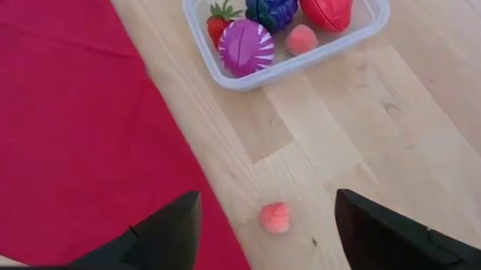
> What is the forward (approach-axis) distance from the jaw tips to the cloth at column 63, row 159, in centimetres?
20.0cm
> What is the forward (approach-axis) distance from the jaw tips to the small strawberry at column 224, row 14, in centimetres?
24.1cm
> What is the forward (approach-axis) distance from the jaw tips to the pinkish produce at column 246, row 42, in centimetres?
20.6cm
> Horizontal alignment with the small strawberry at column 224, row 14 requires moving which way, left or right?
left
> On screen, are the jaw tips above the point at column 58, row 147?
no
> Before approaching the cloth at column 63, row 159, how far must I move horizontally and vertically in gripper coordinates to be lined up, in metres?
0.193m to the left / 0.066m down
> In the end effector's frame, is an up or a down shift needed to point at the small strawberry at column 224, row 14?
up
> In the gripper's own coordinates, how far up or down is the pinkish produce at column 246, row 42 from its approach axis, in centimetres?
4.9cm up
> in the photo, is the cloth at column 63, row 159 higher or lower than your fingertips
higher
